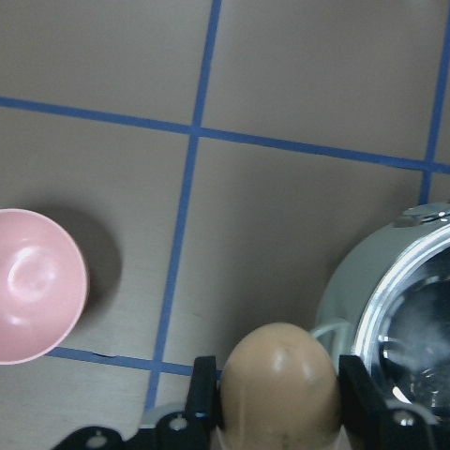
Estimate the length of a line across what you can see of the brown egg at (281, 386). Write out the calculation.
Actual size ~ 3.8 cm
Edges: (220, 386), (338, 386)
Size in the image = 338 - 220 = 118 px
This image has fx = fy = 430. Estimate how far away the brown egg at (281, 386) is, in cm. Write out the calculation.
Distance from the camera = focal length * actual size / size in the image = 430 * 3.8 / 118 = 13.8 cm
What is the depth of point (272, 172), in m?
0.44
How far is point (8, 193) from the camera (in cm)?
43.4
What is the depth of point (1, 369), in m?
0.43
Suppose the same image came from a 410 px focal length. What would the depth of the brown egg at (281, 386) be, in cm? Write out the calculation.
Distance from the camera = focal length * actual size / size in the image = 410 * 3.8 / 118 = 13.2 cm
